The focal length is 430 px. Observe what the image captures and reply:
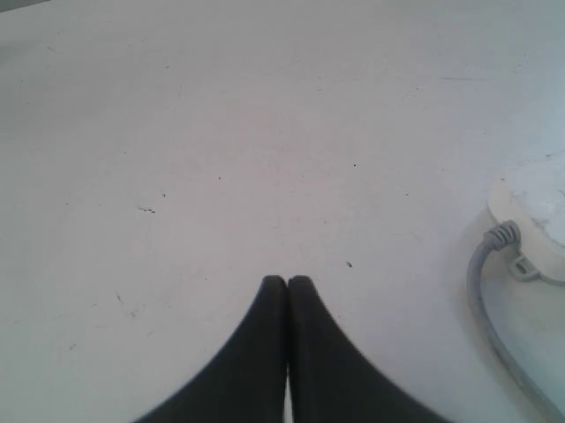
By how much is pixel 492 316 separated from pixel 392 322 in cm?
5.0

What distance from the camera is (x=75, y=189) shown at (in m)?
0.335

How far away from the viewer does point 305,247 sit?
0.888 ft

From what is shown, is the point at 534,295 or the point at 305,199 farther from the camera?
the point at 305,199

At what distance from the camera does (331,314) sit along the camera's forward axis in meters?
0.239

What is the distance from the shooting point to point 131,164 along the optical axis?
34.7cm

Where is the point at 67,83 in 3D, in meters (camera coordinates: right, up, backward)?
(-0.218, 0.111, -0.448)

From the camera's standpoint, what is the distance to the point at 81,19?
21.69 inches

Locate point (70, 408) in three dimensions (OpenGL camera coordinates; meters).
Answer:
(-0.108, -0.111, -0.224)

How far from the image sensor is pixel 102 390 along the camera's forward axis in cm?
22.8

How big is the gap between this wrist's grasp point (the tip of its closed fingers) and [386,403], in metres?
0.058

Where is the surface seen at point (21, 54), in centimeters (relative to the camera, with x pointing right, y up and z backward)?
(-30.2, 16.1, -51.1)

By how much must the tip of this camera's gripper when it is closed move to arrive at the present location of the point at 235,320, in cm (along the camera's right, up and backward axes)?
(-2.7, -4.0, -12.5)

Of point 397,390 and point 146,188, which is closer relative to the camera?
point 397,390

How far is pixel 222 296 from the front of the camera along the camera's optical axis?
0.837 feet

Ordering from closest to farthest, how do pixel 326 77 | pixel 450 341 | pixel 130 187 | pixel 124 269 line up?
1. pixel 450 341
2. pixel 124 269
3. pixel 130 187
4. pixel 326 77

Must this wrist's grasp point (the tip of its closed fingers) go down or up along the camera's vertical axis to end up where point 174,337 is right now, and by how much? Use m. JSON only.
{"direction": "down", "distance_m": 0.049}

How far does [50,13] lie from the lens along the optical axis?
58.0 centimetres

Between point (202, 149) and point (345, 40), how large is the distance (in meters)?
0.189

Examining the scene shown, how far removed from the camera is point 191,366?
230 millimetres

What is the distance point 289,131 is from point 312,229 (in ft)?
0.332

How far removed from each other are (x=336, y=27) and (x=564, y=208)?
298 mm

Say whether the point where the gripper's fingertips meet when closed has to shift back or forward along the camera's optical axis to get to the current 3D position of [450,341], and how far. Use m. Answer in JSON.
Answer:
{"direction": "forward", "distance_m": 0.100}

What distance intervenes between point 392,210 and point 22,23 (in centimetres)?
55.3

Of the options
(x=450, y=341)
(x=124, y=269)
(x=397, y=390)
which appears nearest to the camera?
(x=397, y=390)

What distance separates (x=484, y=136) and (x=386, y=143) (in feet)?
0.225

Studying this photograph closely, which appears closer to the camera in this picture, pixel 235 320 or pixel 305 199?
pixel 235 320
